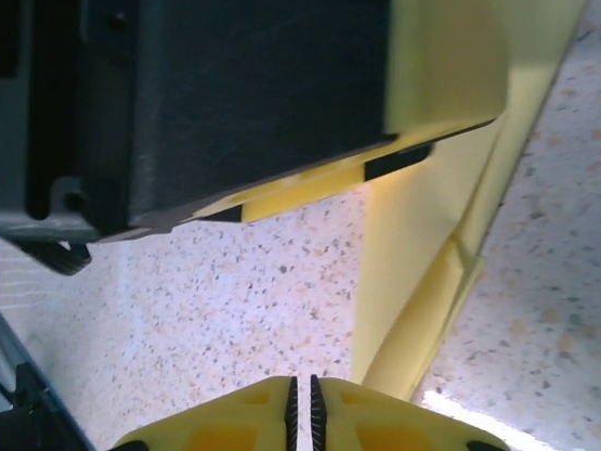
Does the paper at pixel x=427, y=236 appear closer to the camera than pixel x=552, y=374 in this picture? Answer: no
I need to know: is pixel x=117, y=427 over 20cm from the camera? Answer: yes
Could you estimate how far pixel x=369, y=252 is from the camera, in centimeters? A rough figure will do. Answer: Roughly 15cm.
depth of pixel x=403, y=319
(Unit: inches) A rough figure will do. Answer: Maybe 5in.
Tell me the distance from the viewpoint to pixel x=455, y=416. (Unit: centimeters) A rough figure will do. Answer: Roughly 12cm from the viewpoint.
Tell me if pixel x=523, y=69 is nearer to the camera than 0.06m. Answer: no
